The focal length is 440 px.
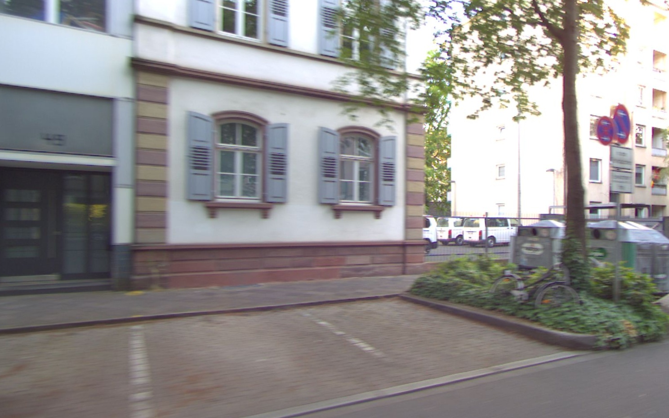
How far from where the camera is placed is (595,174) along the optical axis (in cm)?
2882

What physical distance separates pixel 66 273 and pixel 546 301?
9397 mm

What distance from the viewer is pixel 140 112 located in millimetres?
9379

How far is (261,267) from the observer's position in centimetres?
1038

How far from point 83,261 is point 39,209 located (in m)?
1.30

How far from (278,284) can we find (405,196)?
14.1 feet

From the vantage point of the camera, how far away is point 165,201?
9593 mm

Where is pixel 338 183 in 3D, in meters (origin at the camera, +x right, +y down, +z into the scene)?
(0.14, -0.68, 12.11)

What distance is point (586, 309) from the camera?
229 inches

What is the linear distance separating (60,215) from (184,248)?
2608 mm

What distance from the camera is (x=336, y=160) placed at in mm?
11262

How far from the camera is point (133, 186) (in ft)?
30.4

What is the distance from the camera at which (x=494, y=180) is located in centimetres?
3226

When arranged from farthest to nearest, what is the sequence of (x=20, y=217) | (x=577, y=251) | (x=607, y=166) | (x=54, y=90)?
(x=20, y=217)
(x=54, y=90)
(x=577, y=251)
(x=607, y=166)

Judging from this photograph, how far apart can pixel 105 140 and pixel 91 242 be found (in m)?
2.28

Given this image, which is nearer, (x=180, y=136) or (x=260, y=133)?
(x=180, y=136)

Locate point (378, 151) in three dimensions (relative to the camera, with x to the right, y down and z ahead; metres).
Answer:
(1.19, -1.46, 11.72)

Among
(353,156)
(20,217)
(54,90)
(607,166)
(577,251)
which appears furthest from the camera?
(353,156)

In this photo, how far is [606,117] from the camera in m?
5.90

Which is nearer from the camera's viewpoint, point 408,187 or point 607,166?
point 607,166

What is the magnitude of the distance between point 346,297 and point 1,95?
7.23 m

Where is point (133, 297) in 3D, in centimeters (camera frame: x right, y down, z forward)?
(-366, 157, 846)

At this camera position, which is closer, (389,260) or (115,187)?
(115,187)
